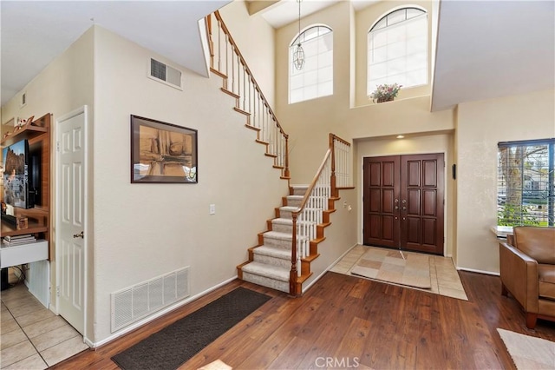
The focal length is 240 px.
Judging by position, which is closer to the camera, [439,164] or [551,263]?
[551,263]

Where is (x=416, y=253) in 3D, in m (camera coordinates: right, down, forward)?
(2.92, 1.43, 4.98)

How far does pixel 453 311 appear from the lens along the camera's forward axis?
2688 mm

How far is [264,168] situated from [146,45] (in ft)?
7.76

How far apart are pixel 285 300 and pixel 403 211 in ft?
11.5

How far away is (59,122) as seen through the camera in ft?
8.41

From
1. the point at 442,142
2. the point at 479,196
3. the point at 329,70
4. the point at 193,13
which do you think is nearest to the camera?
the point at 193,13

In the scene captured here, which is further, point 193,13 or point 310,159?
point 310,159

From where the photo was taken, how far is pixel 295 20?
19.5ft

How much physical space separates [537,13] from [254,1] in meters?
5.09

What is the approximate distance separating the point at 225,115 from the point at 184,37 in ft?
3.92

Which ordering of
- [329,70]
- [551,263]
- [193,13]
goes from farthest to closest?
1. [329,70]
2. [551,263]
3. [193,13]

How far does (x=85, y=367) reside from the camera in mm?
1898

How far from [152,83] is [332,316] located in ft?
10.5

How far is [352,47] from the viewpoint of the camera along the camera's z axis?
5.34 m

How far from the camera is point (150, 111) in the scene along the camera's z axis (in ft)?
8.27

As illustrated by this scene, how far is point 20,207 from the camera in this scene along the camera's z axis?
9.93 feet

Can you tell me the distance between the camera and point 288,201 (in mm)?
4660

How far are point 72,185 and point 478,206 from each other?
18.1ft

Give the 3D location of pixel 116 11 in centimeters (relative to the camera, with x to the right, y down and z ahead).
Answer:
(-133, -143, 196)

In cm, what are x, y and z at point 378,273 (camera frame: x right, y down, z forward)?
(164, 143, 384)

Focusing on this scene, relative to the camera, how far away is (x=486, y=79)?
310cm

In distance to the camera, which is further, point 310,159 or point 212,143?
point 310,159
